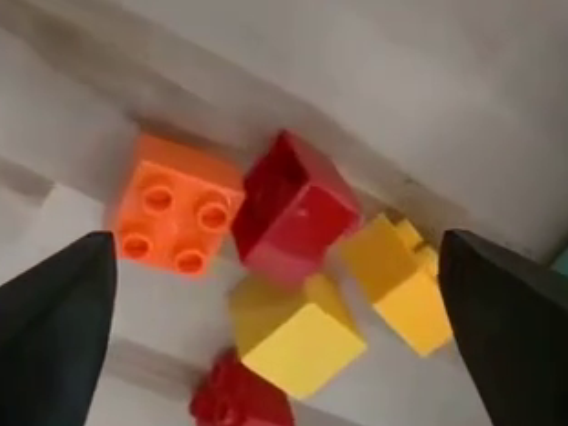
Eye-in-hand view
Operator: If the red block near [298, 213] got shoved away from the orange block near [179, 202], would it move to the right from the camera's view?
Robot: Yes.
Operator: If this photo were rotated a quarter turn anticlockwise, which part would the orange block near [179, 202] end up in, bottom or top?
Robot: Bottom.
